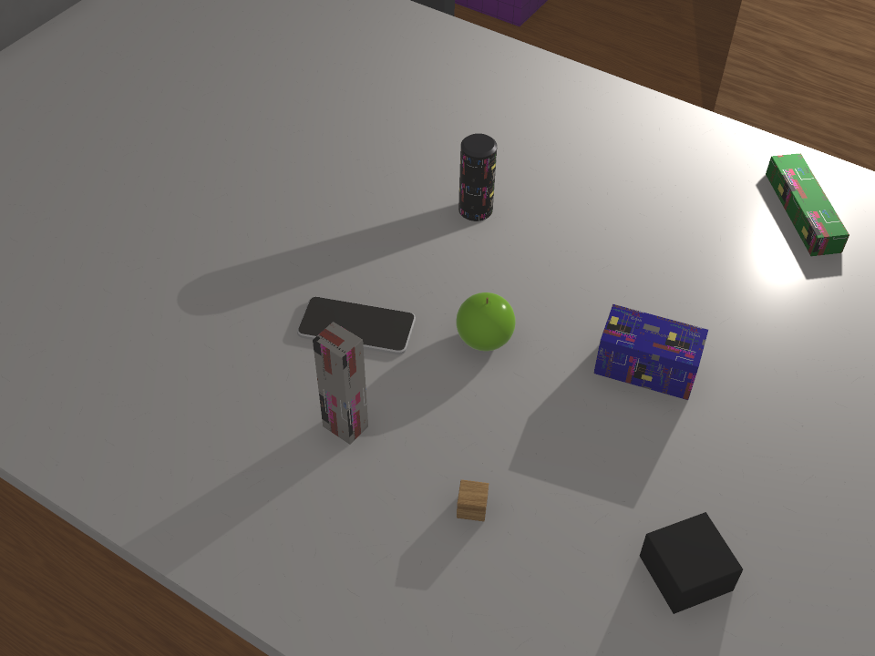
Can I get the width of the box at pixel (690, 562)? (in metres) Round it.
0.1 m
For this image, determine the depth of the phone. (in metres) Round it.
1.5 m
